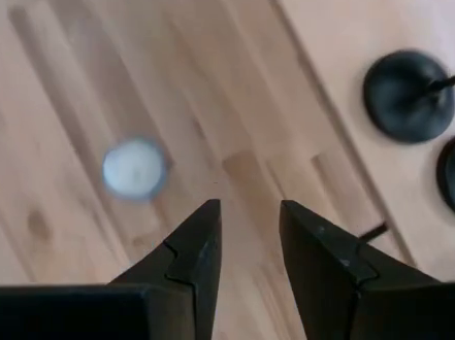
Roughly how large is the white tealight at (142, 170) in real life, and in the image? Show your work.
Physical size ≈ 5.8 cm
Endpoints: (103, 170), (164, 170)
Apparent size = 164 - 103 = 61 px
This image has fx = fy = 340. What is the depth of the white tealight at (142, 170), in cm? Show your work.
Distance from the camera = focal length × physical size / apparent size = 340 × 5.8 / 61 = 32.3 cm
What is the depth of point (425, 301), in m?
0.042
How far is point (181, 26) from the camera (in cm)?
38.0
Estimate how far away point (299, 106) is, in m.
0.387
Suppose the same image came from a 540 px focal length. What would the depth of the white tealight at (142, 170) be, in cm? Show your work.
Distance from the camera = focal length × physical size / apparent size = 540 × 5.8 / 61 = 51.3 cm
